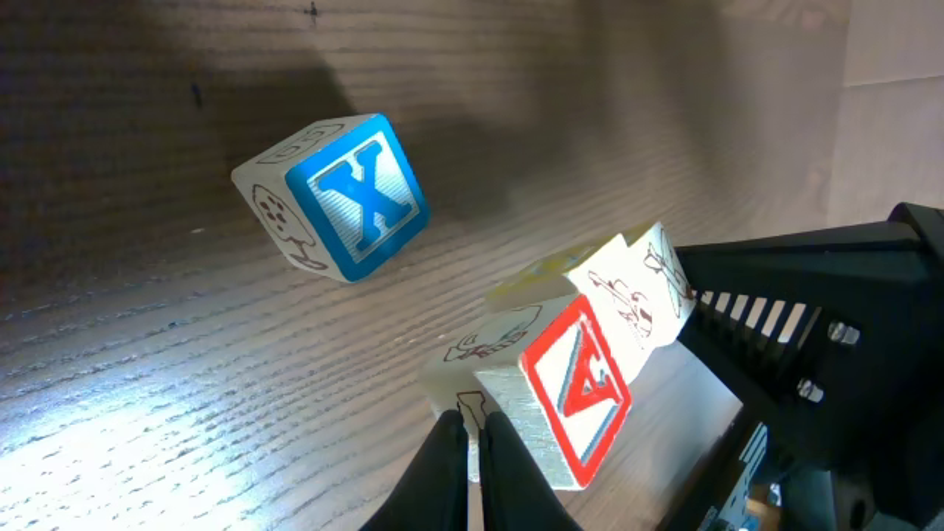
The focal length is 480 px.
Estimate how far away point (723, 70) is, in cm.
34.2
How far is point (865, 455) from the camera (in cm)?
12.6
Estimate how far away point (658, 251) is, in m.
0.143
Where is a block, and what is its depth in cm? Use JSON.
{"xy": [329, 186], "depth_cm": 10.4}
